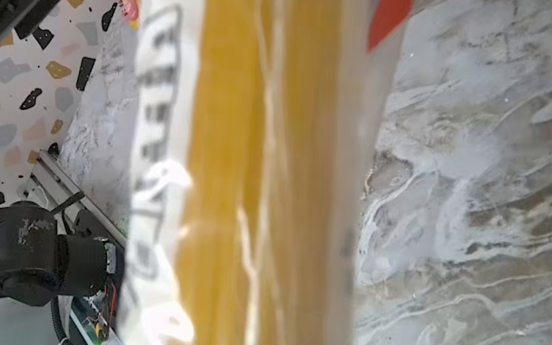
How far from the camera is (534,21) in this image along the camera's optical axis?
1.024 feet

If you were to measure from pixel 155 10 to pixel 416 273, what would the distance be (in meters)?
0.30

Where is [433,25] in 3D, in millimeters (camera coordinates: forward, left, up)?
(354, -114, 103)

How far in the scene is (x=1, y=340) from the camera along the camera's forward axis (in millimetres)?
677

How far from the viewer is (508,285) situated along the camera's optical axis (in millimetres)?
290

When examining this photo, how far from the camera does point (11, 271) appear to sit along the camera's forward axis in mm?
413

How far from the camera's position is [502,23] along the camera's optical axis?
0.32 metres

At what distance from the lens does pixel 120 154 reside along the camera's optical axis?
0.59 metres

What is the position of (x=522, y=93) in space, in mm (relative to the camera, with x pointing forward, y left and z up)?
(307, -152, 47)

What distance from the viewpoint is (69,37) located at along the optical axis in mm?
720

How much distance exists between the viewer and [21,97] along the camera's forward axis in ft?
2.29

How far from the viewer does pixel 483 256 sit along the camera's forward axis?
0.30 m

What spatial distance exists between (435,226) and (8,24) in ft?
0.91

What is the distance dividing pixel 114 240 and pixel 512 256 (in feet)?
1.38

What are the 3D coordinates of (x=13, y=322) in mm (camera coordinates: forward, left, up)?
(660, 396, -210)

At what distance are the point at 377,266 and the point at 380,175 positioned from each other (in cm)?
6.2
